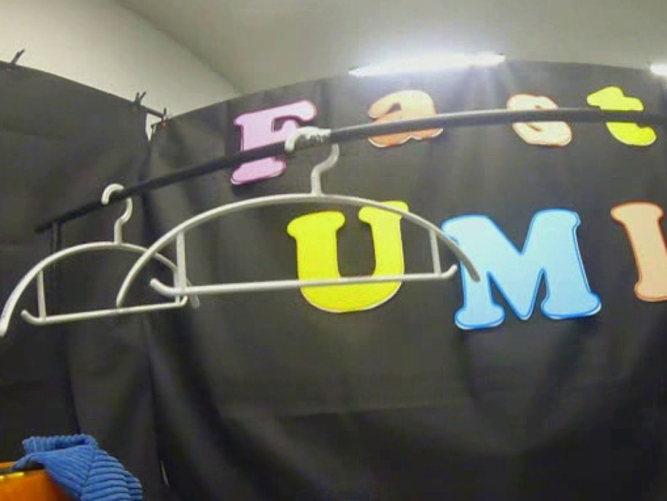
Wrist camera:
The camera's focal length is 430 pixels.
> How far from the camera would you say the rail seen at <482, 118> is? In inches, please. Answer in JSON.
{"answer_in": 14.8}
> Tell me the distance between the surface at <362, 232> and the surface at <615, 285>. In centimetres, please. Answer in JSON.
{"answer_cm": 66.2}
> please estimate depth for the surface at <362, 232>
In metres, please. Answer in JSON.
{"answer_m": 1.100}
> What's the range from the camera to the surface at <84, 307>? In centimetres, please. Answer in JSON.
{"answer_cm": 109.4}
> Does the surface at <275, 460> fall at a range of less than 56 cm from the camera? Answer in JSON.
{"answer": false}
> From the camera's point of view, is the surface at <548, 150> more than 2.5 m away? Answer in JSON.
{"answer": false}
